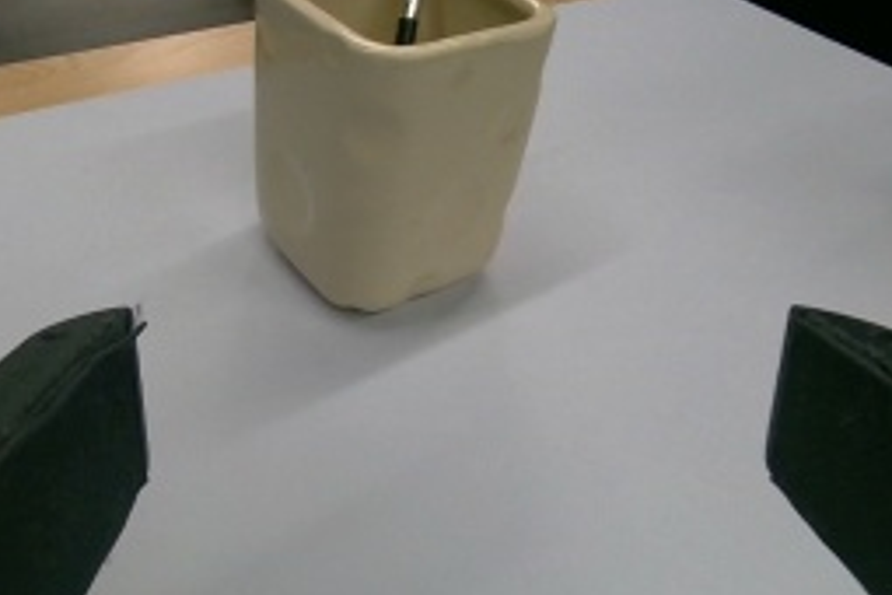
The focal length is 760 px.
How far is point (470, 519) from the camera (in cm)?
22.7
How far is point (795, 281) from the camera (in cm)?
33.3
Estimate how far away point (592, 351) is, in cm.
28.7
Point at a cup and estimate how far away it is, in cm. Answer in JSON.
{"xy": [400, 127], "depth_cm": 22.7}
